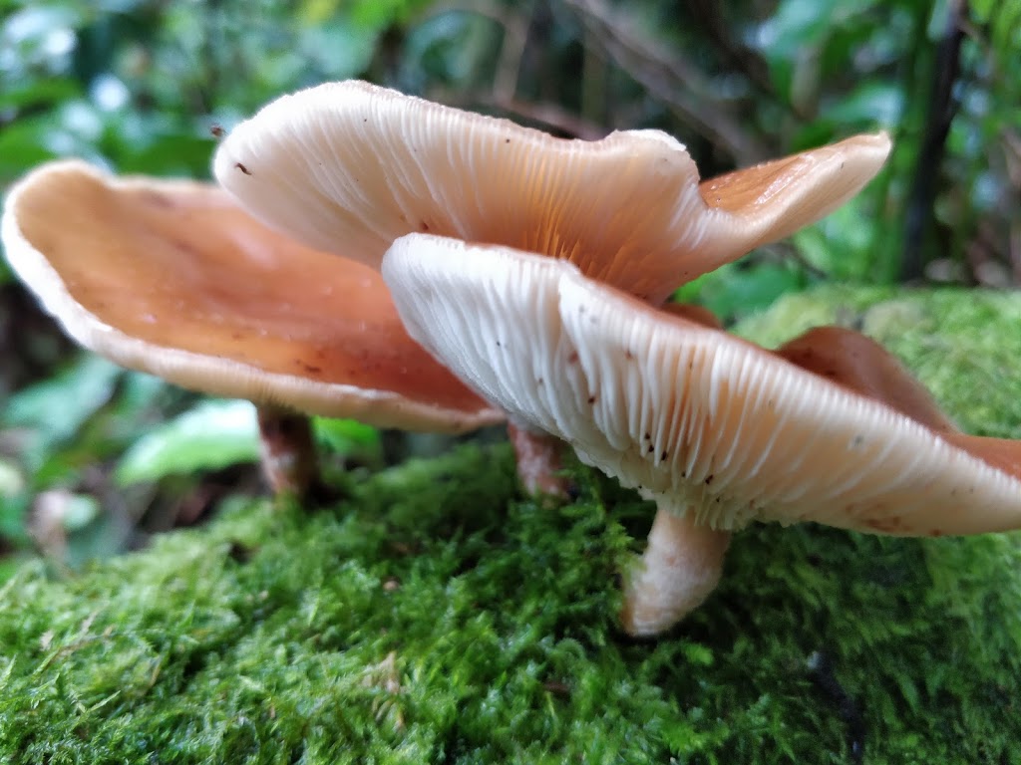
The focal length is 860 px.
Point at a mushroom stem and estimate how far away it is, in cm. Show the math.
Location: (672, 574)
Edges: (633, 635), (703, 525)
Span in pixels = √((703 - 633)² + (635 - 525)²) = 130 px
Physical span ≈ 1.5 cm
Depth = focal length · physical span / span in pixels = 860 · 1.5 / 130 = 9.9 cm
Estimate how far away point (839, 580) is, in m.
0.113
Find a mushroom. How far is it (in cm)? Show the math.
Location: (519, 193)
Edges: (213, 167), (842, 203)
Span in pixels = √((842 - 213)² + (203 - 167)²) = 630 px
Physical span ≈ 6.5 cm
Depth = focal length · physical span / span in pixels = 860 · 6.5 / 630 = 8.9 cm
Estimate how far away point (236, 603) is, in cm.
11.0
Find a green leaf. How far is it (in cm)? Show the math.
Location: (194, 442)
Edges: (115, 473), (256, 421)
Span in pixels = √((256 - 115)² + (473 - 421)²) = 150 px
Physical span ≈ 3.2 cm
Depth = focal length · physical span / span in pixels = 860 · 3.2 / 150 = 18.3 cm
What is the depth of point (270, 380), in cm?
10.3
